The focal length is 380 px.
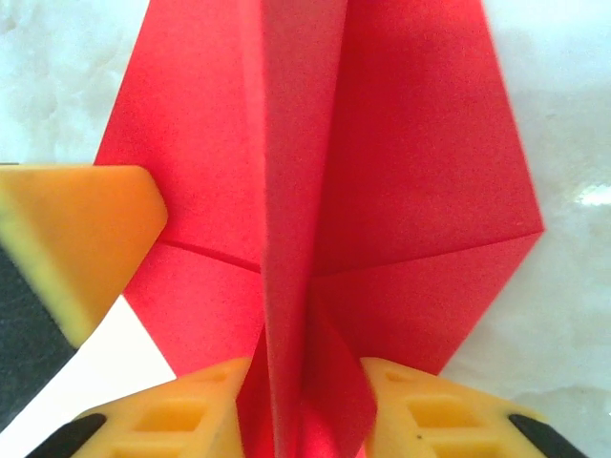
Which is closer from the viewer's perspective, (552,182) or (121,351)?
(552,182)

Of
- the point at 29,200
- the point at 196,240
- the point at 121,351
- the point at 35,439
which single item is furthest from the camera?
the point at 35,439

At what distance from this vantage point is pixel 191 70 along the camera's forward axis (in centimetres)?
10.0

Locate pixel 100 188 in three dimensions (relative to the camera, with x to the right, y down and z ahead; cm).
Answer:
(-4.3, -0.9, 7.8)

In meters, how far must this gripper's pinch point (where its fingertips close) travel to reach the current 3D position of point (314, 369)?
0.004

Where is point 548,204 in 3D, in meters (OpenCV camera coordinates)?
(0.051, -0.006, 0.079)

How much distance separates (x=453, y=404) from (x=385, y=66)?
0.241 ft

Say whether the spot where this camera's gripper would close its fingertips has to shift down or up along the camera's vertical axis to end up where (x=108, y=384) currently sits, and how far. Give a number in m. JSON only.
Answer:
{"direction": "down", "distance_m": 0.023}

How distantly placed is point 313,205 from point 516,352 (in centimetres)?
5.8

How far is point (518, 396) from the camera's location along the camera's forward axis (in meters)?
0.086

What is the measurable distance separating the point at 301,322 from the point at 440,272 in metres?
0.036

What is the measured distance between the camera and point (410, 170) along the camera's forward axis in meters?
0.089

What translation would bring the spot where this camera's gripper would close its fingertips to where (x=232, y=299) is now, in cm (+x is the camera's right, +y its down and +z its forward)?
(-2.2, -1.6, 1.4)

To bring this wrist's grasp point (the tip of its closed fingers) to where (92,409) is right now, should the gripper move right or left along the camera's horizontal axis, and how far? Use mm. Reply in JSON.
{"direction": "left", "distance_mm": 39}

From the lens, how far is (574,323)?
0.263ft

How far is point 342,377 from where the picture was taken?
0.287 ft

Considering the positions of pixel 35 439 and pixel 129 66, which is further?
pixel 35 439

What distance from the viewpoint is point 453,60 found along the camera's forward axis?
0.082 meters

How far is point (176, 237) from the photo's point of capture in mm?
110

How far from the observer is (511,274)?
0.084m

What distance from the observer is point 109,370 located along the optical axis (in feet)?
0.467

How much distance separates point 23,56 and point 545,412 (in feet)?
0.641

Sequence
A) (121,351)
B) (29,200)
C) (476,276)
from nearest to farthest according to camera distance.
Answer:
(29,200), (476,276), (121,351)

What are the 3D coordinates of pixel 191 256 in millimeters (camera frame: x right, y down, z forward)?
(-33, 7, 109)

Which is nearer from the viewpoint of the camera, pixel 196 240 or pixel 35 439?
pixel 196 240

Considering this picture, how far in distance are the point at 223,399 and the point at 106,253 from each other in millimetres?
37
